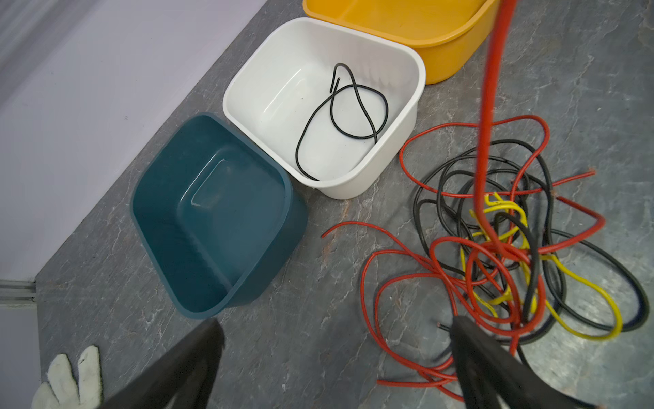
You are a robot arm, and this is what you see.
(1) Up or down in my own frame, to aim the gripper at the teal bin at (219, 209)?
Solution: down
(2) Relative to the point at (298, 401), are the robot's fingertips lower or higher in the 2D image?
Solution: higher
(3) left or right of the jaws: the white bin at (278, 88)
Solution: left
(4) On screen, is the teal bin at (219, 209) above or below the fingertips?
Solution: above
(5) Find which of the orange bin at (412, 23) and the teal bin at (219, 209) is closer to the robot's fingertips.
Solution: the teal bin
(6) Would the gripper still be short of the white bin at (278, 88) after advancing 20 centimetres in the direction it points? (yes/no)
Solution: yes
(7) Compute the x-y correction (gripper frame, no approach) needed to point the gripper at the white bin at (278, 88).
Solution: left by 7.9 centimetres, then up by 7.3 centimetres
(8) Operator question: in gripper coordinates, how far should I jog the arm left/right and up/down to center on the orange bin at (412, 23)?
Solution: right by 11.7 centimetres, then up by 15.1 centimetres
